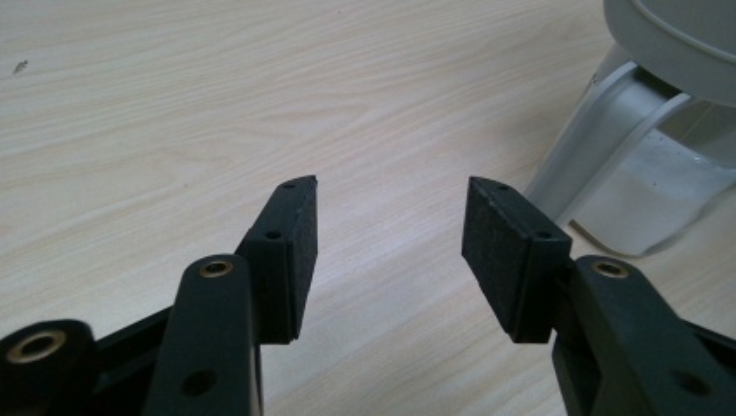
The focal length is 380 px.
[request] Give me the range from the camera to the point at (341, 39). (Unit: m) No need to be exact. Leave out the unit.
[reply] 0.30
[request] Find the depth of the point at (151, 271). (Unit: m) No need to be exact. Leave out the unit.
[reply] 0.17
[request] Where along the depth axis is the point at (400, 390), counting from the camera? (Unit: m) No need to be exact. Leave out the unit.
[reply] 0.15
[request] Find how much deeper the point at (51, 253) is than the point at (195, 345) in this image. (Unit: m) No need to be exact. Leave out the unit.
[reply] 0.12
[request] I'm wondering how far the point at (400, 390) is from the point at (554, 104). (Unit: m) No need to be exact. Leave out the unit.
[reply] 0.22
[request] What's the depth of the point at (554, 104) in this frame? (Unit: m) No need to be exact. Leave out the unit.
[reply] 0.26
